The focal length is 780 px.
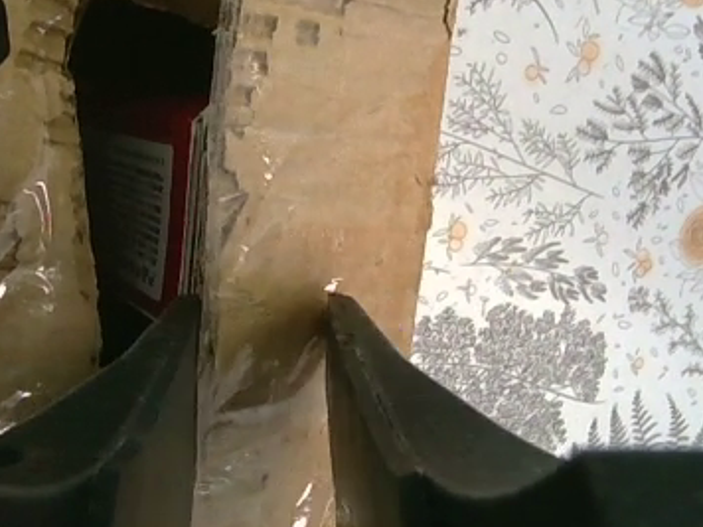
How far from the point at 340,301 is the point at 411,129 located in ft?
0.13

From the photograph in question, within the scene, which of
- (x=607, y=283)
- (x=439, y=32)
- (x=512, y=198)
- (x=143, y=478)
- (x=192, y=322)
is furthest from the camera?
(x=607, y=283)

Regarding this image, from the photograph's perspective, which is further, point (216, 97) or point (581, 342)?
point (581, 342)

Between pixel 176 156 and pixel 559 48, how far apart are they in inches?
12.94

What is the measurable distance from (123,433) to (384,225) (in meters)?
0.09

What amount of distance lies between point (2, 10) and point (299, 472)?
4.14 inches

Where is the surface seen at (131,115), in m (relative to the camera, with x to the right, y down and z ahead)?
(-0.053, -0.036, 0.181)

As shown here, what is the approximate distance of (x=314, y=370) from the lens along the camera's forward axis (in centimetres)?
15.9

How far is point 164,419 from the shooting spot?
0.300 feet

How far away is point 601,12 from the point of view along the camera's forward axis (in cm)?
45.0

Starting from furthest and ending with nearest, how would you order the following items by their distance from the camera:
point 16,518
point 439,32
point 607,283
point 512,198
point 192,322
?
point 607,283, point 512,198, point 439,32, point 192,322, point 16,518

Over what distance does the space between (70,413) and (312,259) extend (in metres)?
0.07

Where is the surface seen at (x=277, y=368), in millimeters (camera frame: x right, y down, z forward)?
(-15, 20, 153)

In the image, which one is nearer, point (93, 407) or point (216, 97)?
point (93, 407)

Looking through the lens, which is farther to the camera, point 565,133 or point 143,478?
point 565,133

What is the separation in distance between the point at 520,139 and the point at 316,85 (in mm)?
317

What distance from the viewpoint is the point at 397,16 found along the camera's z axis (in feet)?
0.49

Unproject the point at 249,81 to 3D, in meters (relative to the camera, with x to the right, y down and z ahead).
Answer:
(-0.018, -0.033, 0.138)

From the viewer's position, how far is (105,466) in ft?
0.23

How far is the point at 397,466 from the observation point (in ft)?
0.24

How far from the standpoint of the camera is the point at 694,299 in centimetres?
53.8

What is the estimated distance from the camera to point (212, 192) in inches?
5.54

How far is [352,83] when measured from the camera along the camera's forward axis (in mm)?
149
